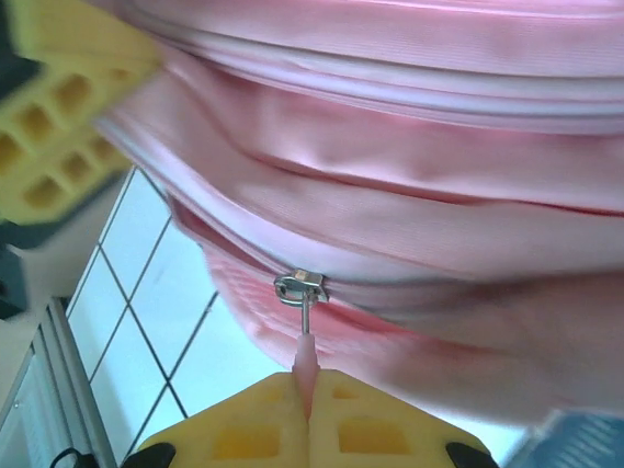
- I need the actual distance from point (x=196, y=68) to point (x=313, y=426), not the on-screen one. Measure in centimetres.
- Roughly 10.3 cm
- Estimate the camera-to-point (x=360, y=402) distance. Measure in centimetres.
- Roughly 7.6 cm
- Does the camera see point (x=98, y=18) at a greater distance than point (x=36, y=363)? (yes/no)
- No
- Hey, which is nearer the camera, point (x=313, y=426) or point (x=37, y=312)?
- Point (x=313, y=426)
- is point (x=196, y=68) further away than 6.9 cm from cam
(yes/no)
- Yes
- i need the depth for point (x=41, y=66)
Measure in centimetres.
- Roughly 9.9 cm
